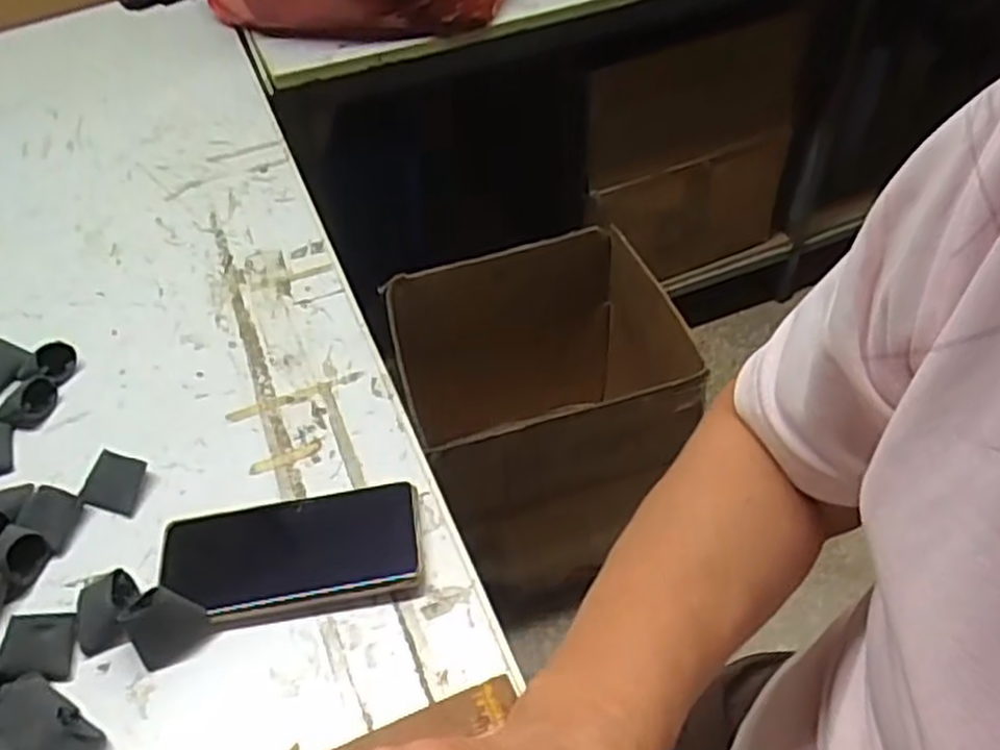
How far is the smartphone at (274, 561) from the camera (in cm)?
49.6
